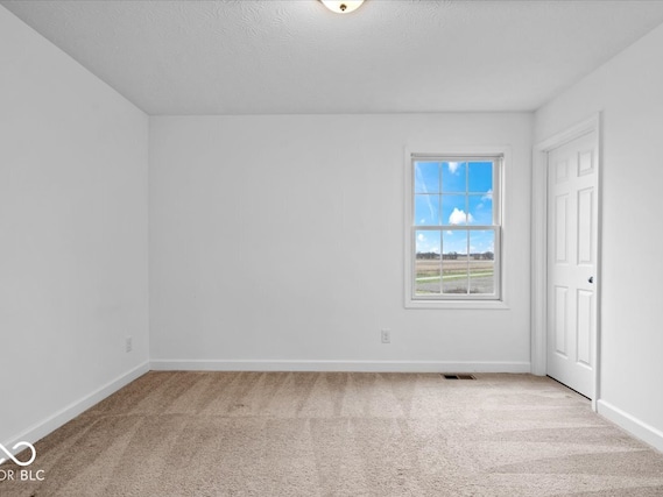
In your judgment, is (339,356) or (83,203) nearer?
(83,203)

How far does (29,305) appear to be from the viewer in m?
2.65

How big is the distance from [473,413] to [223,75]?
3.25 meters

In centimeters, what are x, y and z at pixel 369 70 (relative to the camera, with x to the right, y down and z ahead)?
(29, -136, 330)

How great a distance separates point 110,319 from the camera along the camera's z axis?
144 inches

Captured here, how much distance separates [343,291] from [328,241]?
53 centimetres

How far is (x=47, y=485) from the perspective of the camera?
220 cm

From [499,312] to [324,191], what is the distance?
7.06 feet

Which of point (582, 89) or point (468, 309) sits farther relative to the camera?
point (468, 309)

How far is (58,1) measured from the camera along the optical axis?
7.81ft

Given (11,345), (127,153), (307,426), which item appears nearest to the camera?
(11,345)

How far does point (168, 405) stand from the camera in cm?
337

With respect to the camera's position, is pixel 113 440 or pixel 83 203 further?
pixel 83 203

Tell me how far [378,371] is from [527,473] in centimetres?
208

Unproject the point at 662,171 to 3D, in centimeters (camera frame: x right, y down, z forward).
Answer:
(203, -47, 267)

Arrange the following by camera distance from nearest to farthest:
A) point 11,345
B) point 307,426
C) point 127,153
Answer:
point 11,345
point 307,426
point 127,153

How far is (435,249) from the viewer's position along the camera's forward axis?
4506mm

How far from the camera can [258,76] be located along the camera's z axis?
344 cm

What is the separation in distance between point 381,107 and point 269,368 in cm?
283

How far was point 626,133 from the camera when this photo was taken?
299cm

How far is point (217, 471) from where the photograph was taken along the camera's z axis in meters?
2.36

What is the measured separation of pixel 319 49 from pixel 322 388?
2751mm

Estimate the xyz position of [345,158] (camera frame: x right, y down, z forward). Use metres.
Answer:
(0.14, -0.92, 4.40)
